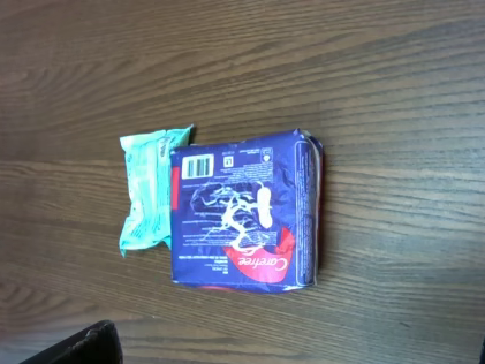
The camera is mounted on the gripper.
If the screen darkens row by row starting at the bottom, which of the teal packet seen at (146, 228) or the barcode goes dark first? Format: JSON
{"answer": "the teal packet"}

Which has less clearance from the photo's bottom edge, the barcode or the teal packet seen at (146, 228)? Format: JSON
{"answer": "the teal packet"}

To close the sideways distance to the barcode, should the arm shift left or right as seen by the wrist camera? Format: JSON
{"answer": "left"}

